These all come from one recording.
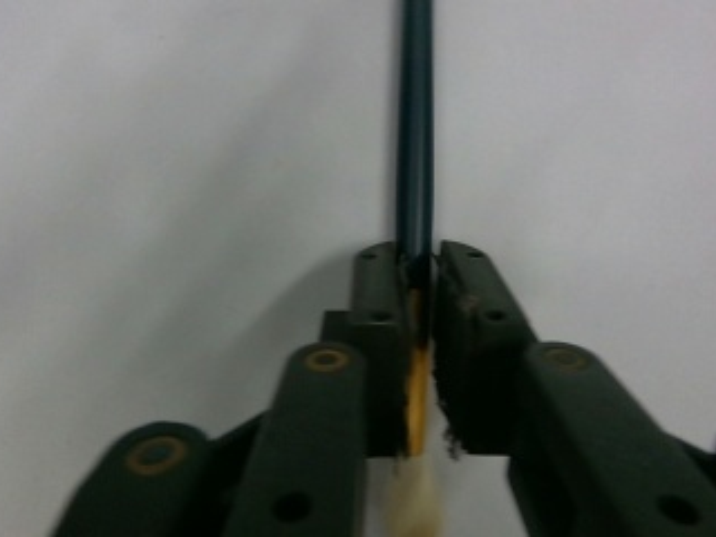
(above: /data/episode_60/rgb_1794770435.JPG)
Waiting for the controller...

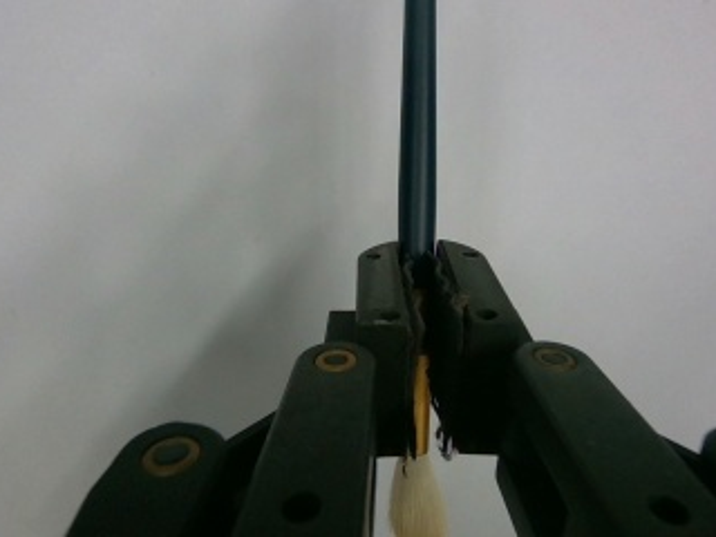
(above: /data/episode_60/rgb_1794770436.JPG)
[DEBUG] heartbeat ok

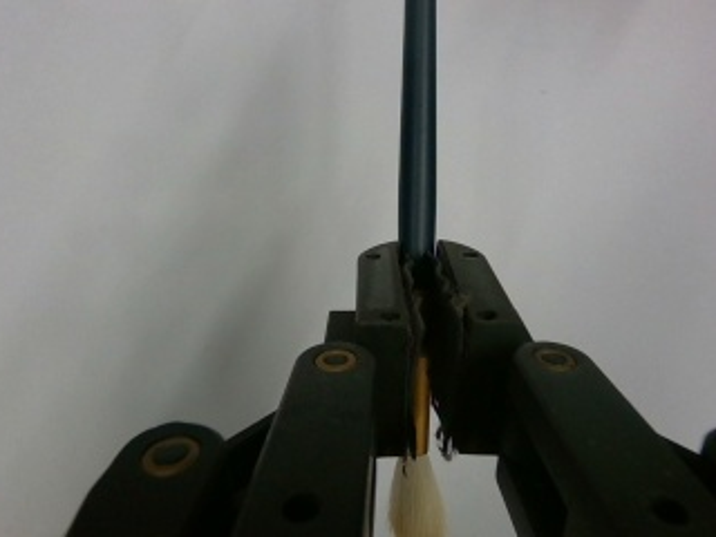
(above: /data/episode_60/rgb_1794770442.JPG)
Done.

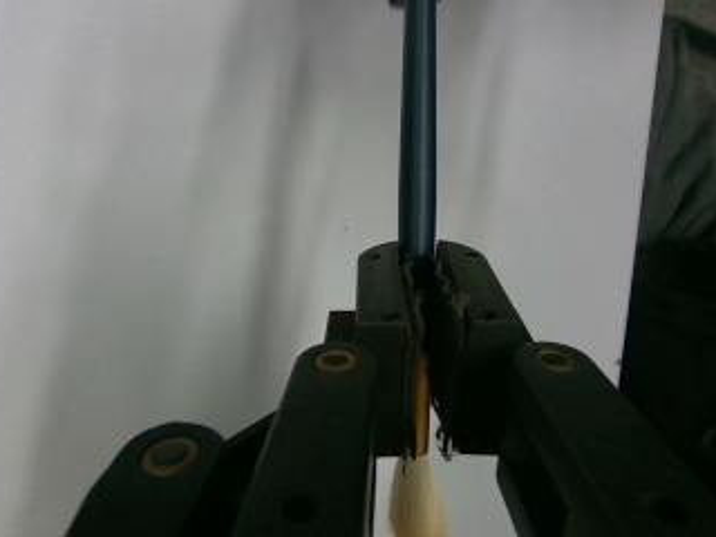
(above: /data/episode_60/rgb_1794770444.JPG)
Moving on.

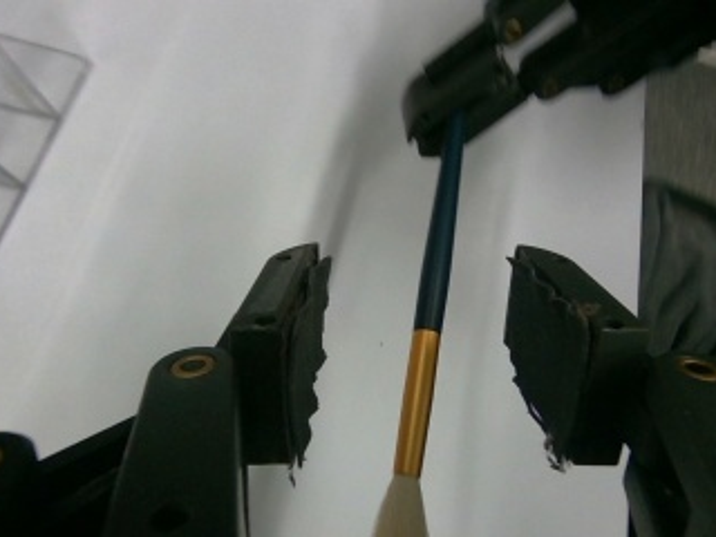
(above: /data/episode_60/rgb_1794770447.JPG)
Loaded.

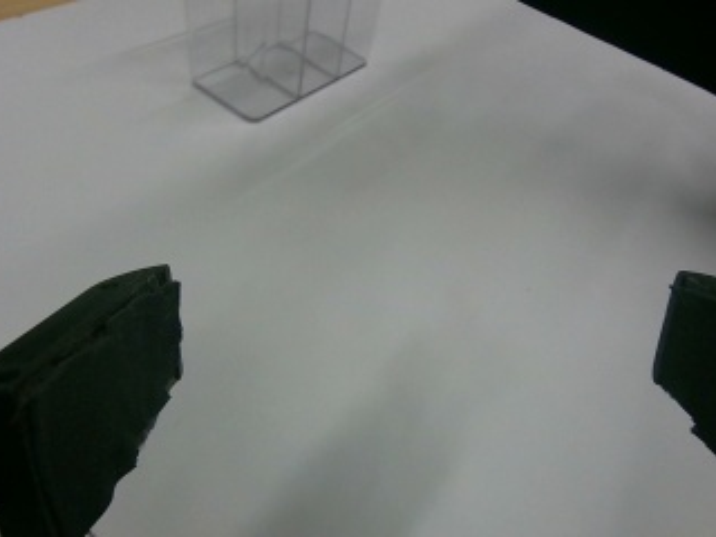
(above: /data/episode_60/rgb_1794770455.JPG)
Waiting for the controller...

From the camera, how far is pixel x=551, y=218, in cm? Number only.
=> 30.5
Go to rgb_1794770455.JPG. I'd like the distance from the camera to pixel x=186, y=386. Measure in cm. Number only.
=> 19.8
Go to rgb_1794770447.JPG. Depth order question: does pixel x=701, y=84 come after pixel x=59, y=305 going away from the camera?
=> yes
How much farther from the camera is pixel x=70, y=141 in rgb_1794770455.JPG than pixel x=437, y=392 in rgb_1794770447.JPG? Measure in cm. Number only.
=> 3.9
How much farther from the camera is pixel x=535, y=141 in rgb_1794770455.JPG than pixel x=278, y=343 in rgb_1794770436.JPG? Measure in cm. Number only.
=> 19.8
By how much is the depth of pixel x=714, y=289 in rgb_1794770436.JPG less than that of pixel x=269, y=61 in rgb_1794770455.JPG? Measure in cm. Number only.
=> 12.3
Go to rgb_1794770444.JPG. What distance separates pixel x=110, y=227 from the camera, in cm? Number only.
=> 19.5
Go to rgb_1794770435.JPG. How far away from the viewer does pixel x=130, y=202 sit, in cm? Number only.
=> 11.1
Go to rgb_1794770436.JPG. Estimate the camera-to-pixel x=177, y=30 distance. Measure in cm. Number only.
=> 16.6
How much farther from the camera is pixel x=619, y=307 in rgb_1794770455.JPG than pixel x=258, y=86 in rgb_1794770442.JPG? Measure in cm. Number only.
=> 5.5
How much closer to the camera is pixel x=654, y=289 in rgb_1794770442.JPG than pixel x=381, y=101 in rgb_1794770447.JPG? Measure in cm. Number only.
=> 6.9
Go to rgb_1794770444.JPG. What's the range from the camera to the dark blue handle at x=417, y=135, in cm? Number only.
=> 10.4
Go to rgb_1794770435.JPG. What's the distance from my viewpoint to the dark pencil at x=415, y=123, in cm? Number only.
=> 10.5
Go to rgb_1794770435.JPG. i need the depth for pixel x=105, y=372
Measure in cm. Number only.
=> 11.2
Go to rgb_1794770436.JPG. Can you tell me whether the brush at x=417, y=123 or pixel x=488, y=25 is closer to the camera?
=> brush at x=417, y=123
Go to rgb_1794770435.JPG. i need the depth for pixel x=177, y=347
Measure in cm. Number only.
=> 11.1
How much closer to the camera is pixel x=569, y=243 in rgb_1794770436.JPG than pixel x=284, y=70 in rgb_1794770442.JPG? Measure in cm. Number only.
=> 5.2
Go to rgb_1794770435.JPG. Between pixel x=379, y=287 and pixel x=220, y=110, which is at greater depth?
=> pixel x=220, y=110
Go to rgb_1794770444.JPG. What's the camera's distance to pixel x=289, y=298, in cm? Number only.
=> 19.9
